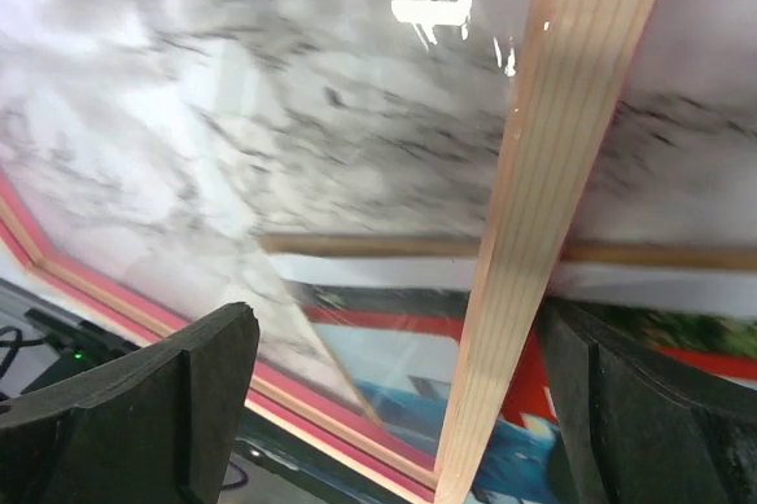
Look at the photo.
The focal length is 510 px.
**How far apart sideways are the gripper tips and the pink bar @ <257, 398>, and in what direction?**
9.2 cm to the left

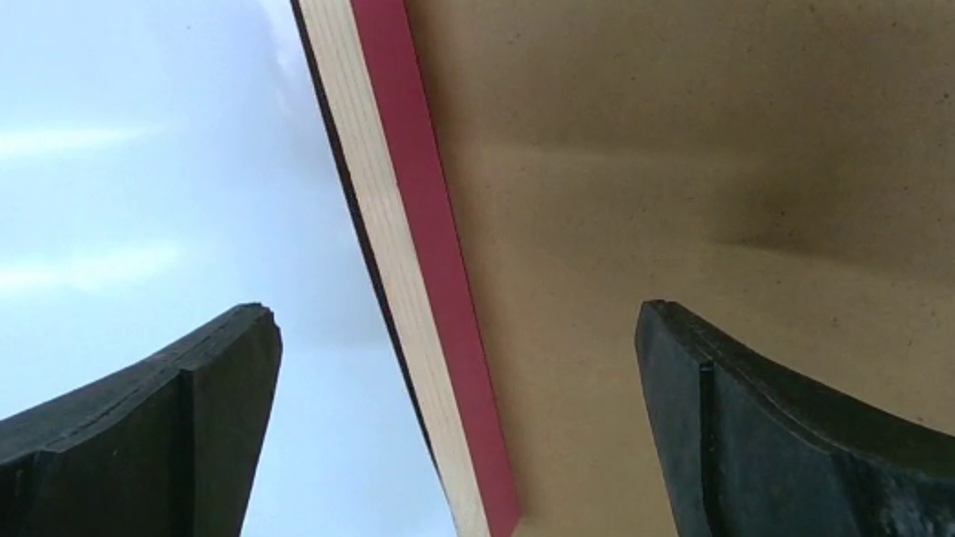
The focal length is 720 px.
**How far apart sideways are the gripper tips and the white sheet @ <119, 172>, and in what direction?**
12.2 cm to the left

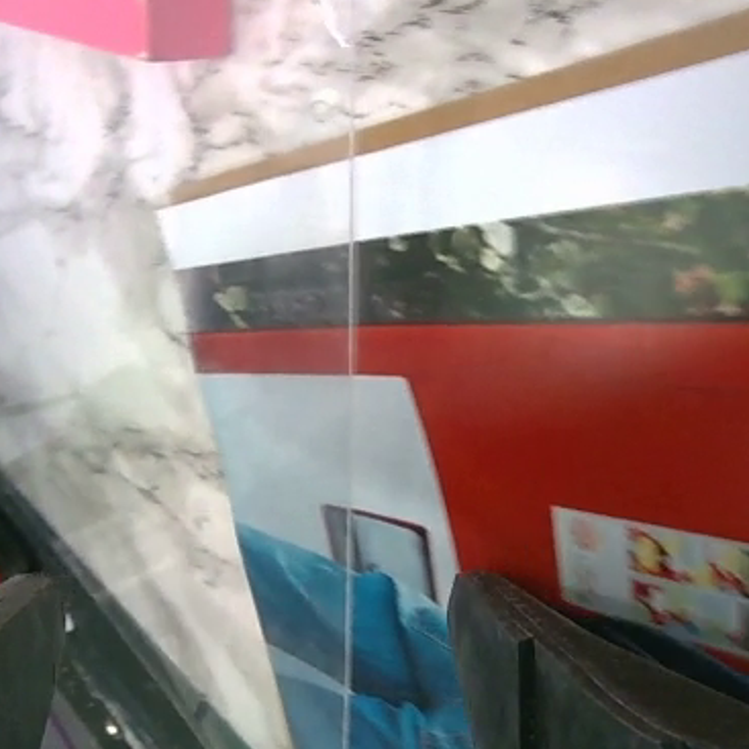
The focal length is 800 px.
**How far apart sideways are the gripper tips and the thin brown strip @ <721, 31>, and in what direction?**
5.6 cm to the right

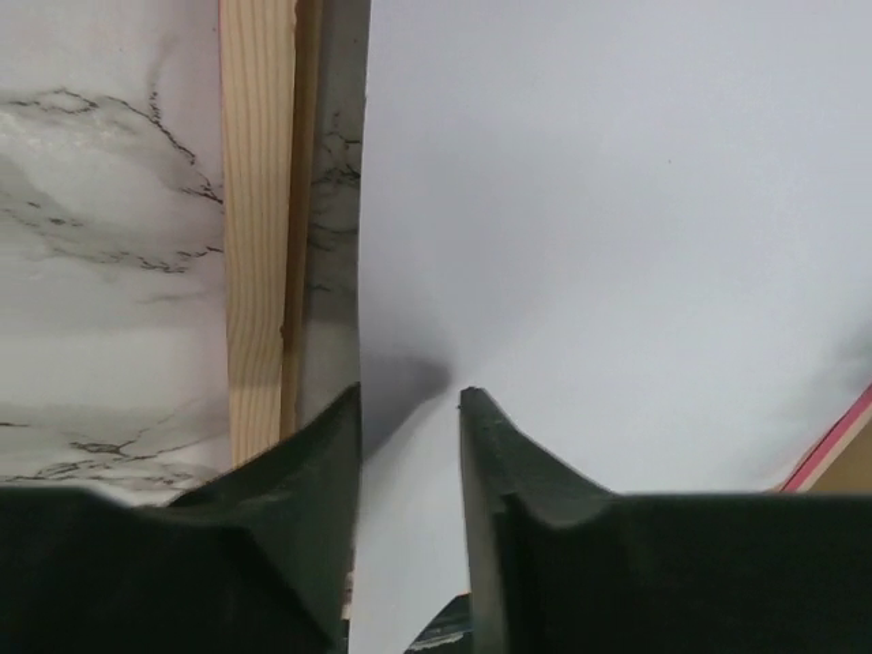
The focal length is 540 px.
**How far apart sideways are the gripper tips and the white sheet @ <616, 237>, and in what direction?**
6.5 cm to the right

